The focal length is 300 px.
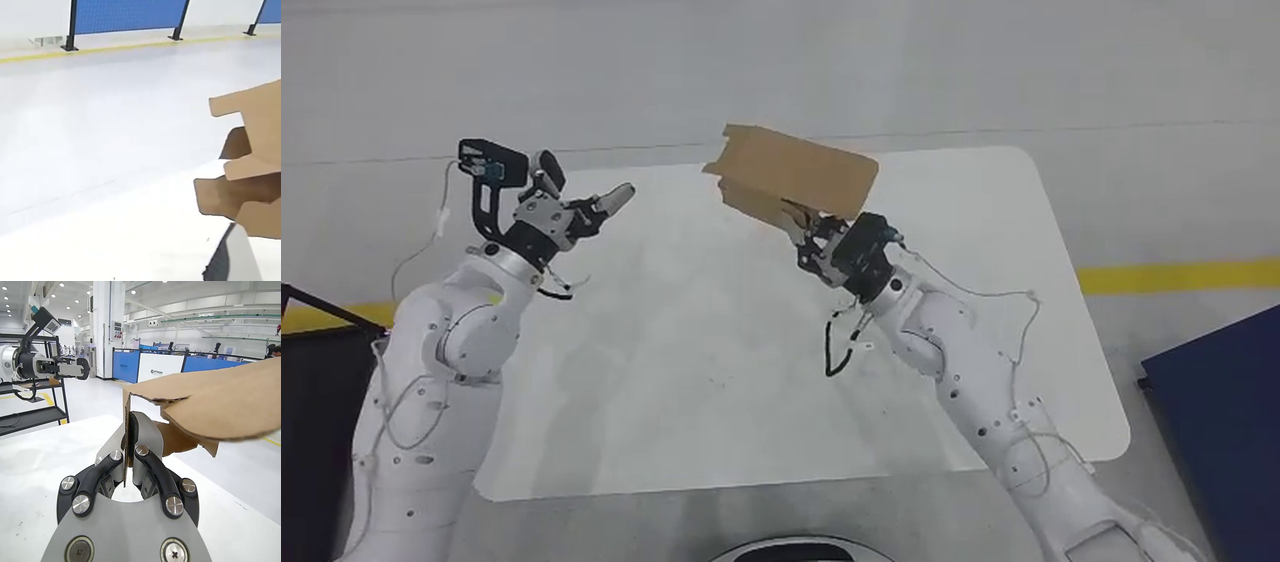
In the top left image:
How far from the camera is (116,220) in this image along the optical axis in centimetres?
47.7

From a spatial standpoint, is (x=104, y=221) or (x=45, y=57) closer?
(x=104, y=221)

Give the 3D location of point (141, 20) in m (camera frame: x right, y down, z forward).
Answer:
(-0.007, -1.230, 3.575)

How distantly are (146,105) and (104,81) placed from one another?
0.468 meters

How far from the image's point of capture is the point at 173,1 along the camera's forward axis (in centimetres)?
372.8

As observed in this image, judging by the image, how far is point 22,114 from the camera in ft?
6.594

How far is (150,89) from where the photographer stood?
270.8 cm

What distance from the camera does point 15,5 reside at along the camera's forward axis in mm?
2607

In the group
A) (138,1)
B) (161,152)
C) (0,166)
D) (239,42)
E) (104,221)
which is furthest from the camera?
(239,42)

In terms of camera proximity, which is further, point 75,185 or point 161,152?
point 161,152

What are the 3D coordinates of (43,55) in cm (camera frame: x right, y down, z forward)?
(-89.7, -79.9, 292.6)

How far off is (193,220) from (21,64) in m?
2.554

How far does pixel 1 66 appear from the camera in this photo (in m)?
2.576

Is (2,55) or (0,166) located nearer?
(0,166)

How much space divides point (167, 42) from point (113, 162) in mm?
2461

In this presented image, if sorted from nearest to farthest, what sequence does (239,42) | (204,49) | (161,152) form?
(161,152)
(204,49)
(239,42)

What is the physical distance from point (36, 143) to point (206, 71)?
2.053m

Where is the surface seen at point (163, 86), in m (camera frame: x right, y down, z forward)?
(0.180, -0.440, 2.814)

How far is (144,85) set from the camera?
275.1 cm

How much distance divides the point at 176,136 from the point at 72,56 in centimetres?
144.4

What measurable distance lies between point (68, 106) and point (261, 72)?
217.8cm

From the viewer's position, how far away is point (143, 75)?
2.948 m

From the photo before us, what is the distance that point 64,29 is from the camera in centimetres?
301.1
